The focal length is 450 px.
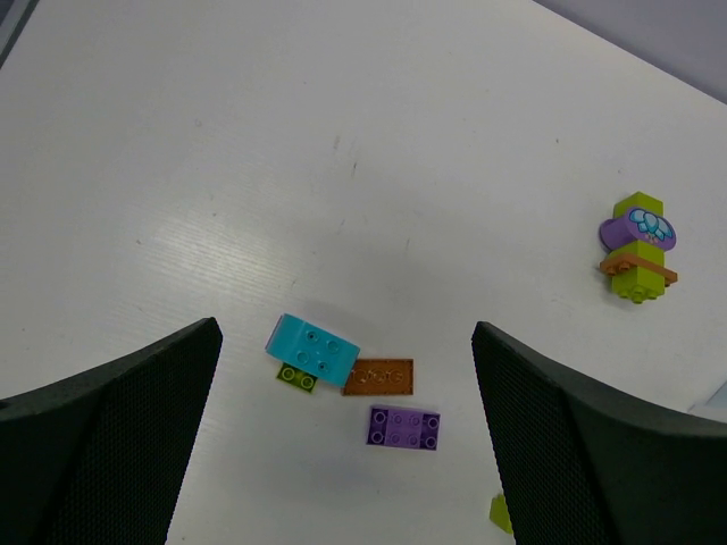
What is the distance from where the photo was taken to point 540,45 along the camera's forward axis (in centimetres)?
47.5

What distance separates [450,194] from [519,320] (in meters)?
0.140

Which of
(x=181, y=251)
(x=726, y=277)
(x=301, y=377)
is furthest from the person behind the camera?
(x=726, y=277)

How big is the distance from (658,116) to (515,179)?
206 millimetres

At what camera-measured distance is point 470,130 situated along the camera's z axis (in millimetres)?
444

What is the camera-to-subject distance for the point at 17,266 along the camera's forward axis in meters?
0.343

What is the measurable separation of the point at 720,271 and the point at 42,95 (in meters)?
0.694

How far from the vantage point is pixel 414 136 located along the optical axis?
43.0 centimetres

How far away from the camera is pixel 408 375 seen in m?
0.396

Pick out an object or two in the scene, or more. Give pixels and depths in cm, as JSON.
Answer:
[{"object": "purple brick", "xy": [404, 428], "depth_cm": 37.7}, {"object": "cyan brick", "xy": [312, 344], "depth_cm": 31.2}]

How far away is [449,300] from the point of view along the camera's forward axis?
418 millimetres

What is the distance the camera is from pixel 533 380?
0.097m

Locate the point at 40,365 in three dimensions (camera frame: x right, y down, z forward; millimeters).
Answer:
(-248, 69, 338)

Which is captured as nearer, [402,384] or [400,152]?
[402,384]

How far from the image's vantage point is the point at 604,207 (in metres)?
0.469

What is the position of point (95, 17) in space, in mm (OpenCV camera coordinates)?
(-229, -222, 378)

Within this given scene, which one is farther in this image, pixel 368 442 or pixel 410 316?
pixel 410 316

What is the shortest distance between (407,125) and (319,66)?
0.325 ft
